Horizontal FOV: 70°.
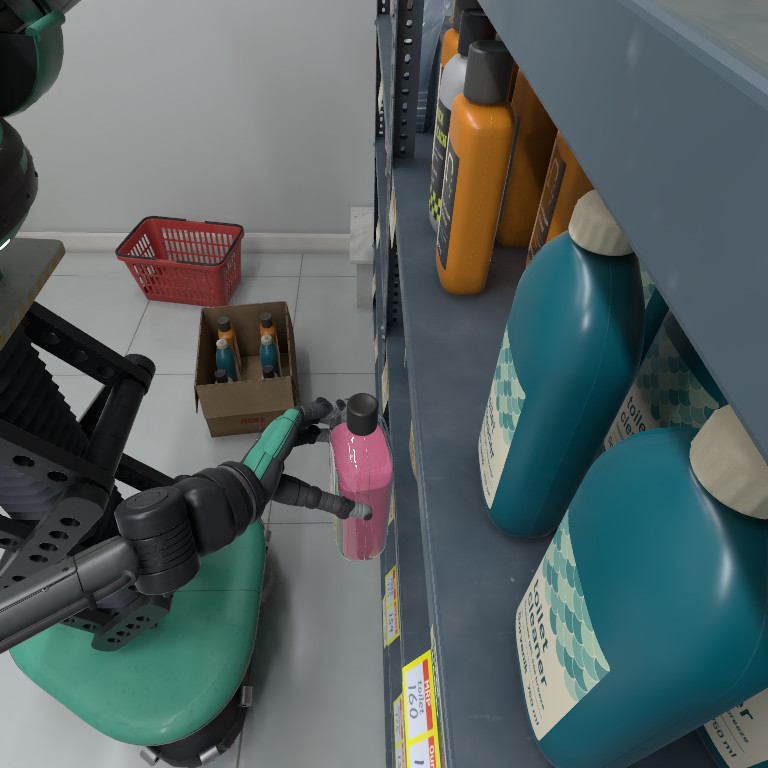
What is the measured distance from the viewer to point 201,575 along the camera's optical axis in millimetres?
1191

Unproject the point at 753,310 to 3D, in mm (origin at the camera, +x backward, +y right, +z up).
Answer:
(-63, 43, 8)

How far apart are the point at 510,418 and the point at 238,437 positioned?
1564mm

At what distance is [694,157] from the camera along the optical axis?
0.074 m

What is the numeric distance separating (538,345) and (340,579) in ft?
4.310

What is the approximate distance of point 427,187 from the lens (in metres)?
0.754

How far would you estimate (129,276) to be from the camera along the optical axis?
7.782ft

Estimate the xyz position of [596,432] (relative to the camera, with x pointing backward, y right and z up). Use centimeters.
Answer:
(-30.0, 11.6, -2.6)

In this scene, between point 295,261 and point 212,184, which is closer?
point 212,184

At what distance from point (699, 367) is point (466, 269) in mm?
287

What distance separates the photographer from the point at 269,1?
183.6 centimetres

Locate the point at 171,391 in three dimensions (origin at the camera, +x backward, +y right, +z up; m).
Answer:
(-1.913, -0.739, -0.026)

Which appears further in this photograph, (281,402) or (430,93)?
(281,402)

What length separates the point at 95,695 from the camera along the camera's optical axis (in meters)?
1.026

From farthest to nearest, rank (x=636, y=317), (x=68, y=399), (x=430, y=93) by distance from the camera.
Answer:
(x=68, y=399)
(x=430, y=93)
(x=636, y=317)

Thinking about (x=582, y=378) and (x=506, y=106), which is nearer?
(x=582, y=378)

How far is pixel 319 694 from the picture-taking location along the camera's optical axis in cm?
127.0

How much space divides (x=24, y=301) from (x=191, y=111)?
1.752 metres

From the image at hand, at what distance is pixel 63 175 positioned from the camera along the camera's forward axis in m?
2.240

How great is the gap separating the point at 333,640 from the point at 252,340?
3.514 feet

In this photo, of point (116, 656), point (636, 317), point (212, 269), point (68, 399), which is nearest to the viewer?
point (636, 317)

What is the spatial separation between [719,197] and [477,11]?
56.1 cm

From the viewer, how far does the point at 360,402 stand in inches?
20.60
